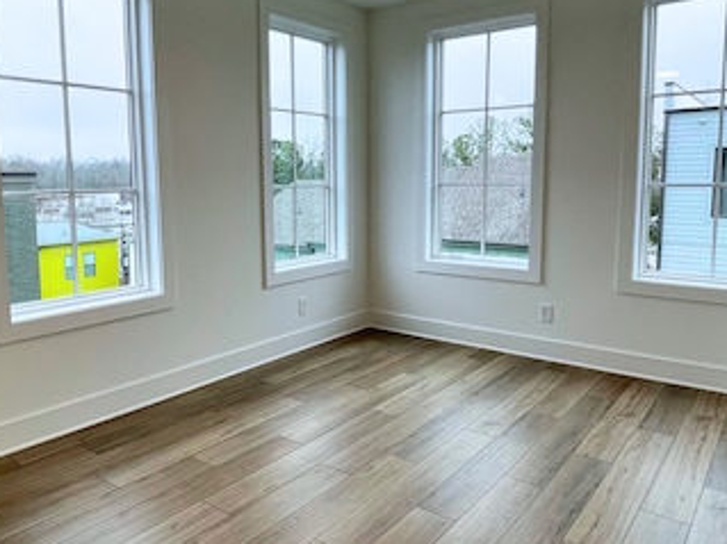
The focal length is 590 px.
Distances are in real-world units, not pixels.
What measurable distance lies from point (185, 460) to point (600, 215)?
282 cm

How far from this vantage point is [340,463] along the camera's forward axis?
2.69 m

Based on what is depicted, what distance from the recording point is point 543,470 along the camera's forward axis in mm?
2654

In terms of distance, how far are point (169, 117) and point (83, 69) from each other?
500mm

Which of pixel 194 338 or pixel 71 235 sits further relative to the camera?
pixel 194 338

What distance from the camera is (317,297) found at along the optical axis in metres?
4.46

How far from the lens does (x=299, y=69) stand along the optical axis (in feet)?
13.7

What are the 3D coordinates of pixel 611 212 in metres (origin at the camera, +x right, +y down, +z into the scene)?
(1.53, -0.38, 3.77)

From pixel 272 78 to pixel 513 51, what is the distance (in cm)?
166

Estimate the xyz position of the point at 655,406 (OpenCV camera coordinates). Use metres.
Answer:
(1.57, 0.72, 3.38)

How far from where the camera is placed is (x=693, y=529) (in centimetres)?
225

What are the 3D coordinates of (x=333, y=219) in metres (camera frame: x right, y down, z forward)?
(-0.25, -0.42, 4.63)

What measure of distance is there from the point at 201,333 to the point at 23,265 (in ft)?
3.69

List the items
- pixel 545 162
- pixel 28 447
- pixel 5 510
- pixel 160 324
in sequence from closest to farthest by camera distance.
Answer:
1. pixel 5 510
2. pixel 28 447
3. pixel 160 324
4. pixel 545 162

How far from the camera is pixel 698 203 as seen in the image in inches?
141

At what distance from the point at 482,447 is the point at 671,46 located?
8.47 feet

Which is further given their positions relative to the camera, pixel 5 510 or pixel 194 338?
pixel 194 338

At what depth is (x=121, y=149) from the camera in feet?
10.3

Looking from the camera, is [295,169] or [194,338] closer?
[194,338]

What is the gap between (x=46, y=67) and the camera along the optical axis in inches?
109

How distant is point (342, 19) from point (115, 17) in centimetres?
185

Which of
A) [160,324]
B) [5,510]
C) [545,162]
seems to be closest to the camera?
[5,510]

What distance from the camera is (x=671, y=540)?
7.16ft
